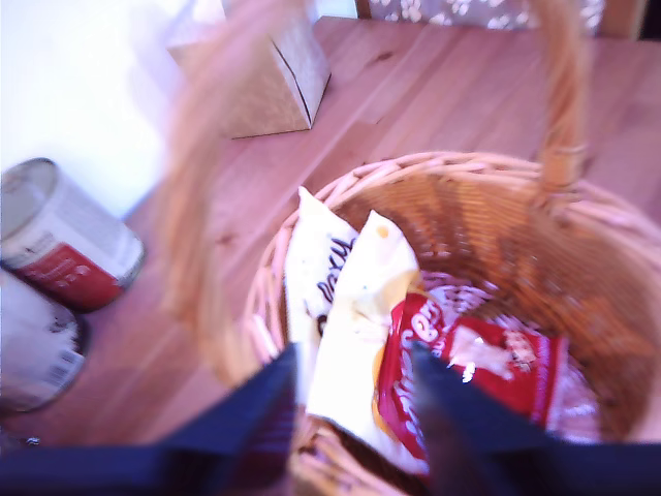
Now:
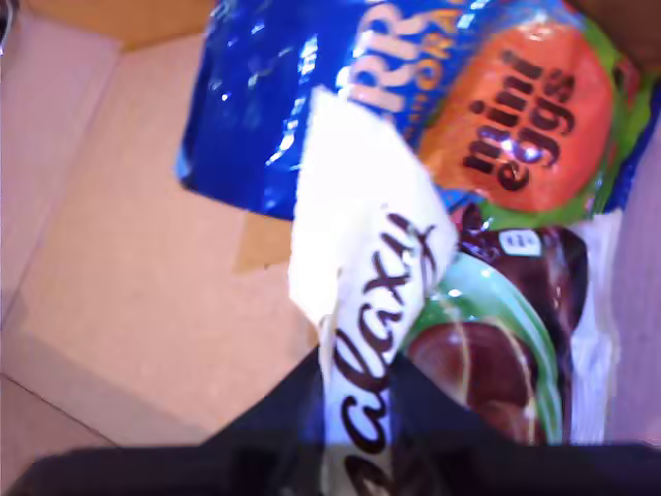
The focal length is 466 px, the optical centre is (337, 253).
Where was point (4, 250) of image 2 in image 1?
out of view
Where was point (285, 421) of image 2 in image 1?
on the gripper
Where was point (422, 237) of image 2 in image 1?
out of view
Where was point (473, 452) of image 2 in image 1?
on the gripper
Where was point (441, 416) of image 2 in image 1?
on the gripper
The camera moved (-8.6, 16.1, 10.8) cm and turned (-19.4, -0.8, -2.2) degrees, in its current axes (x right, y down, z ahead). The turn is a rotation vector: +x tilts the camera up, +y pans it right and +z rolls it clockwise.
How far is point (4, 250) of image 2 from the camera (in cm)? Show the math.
Same point in image 1: out of view, so can't triangulate
Depth by eye ≈ 25.9 cm
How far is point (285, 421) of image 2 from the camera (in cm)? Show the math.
Same point in image 1: it moves with the camera, so can't triangulate
Depth by eye ≈ 8.8 cm
